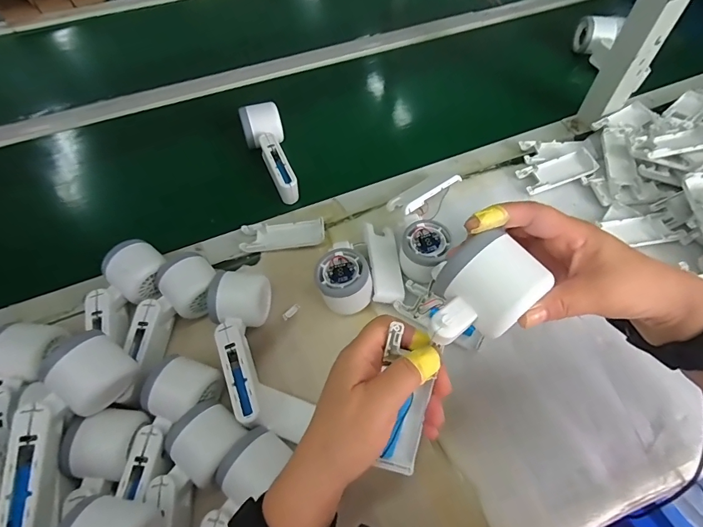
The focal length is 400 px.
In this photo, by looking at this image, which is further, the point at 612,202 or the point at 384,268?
the point at 612,202

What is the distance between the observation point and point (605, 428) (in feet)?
1.280

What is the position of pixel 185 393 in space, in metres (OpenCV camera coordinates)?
(-0.152, 0.120, 0.372)

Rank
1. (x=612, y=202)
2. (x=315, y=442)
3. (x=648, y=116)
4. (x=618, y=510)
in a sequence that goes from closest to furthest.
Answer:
1. (x=315, y=442)
2. (x=618, y=510)
3. (x=612, y=202)
4. (x=648, y=116)

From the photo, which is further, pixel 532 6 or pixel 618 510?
pixel 532 6

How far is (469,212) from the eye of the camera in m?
0.526

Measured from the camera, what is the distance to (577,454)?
1.232ft

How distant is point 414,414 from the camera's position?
29.2 cm

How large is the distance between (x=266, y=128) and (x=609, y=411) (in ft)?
1.761

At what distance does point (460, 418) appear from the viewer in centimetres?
39.7

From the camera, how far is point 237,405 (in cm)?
36.7

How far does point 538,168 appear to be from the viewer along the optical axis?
54.9 centimetres

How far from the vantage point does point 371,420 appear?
0.784 feet

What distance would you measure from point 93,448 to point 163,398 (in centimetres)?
6.3

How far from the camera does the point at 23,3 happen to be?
30.49 inches

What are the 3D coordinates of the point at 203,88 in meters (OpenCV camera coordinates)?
(-0.239, -0.285, 0.658)

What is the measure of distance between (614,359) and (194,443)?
16.82 inches

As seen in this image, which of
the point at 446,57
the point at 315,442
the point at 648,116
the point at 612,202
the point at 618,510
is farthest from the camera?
the point at 446,57

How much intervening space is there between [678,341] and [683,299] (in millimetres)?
36

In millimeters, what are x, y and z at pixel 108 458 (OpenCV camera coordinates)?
(-206, 166, 347)

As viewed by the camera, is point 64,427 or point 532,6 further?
point 532,6

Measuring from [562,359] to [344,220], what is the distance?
0.986ft

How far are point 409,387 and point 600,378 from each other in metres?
0.284
